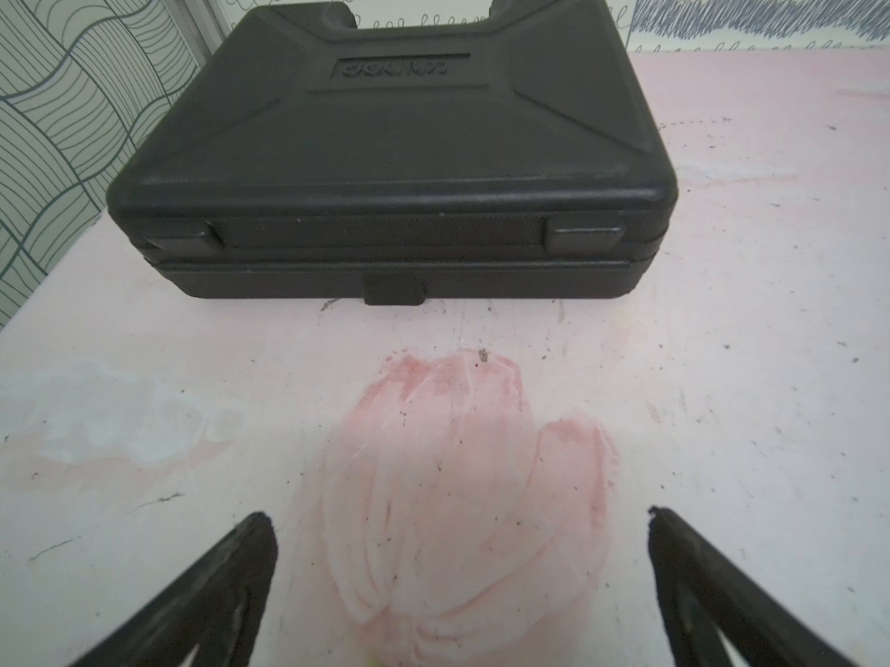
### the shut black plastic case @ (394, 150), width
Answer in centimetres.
14.5 centimetres.

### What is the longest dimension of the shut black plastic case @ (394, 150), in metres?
0.218 metres.

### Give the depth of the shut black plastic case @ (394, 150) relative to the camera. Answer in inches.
6.1 inches.

